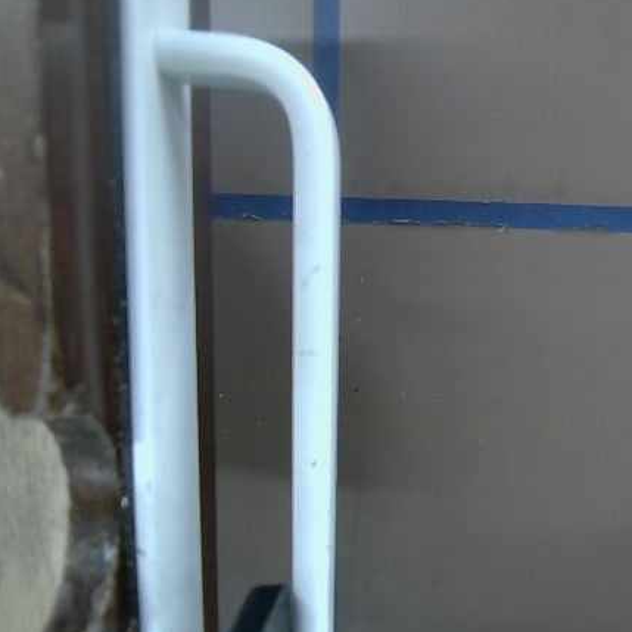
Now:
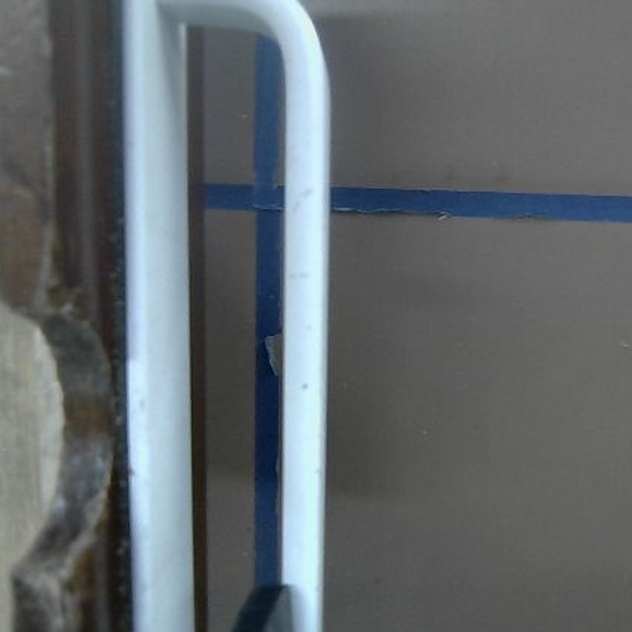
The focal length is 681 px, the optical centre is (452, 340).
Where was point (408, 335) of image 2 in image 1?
[466, 345]
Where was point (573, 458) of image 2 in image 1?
[627, 465]
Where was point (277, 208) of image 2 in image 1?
hidden
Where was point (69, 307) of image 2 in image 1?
moved
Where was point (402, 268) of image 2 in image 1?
[461, 280]
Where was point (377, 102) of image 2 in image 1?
[437, 114]
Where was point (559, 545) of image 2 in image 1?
[611, 548]
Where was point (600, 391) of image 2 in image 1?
out of view
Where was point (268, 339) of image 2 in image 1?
hidden
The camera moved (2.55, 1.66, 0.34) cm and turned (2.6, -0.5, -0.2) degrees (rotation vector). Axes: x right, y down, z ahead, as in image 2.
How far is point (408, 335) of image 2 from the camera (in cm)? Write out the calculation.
In image 1: (466, 345)
Lens distortion: small
Without the rotation = (466, 345) rotated by (-2.6, 0.5, 0.2) degrees = (472, 376)
Parallax in x = 472 − 408 = 64 px
Pixels from centre = 472 − 452 = 20 px
Depth = (focal length × move right − pixels from centre × move ahead) ÷ parallax = (681 × 2.55 − 20 × 0.34) ÷ 64 = (1736.55 − 6.8) ÷ 64 = 1729.75 ÷ 64 = 27.0 cm
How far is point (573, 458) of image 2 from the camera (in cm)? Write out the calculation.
In image 1: (627, 465)
Lens distortion: small
Without the rotation = (627, 465) rotated by (-2.6, 0.5, 0.2) degrees = (635, 498)
Parallax in x = 635 − 573 = 62 px
Pixels from centre = 635 − 452 = 183 px
Depth = (focal length × move right − pixels from centre × move ahead) ÷ parallax = (681 × 2.55 − 183 × 0.34) ÷ 62 = (1736.55 − 62.22) ÷ 62 = 1674.33 ÷ 62 = 27.0 cm
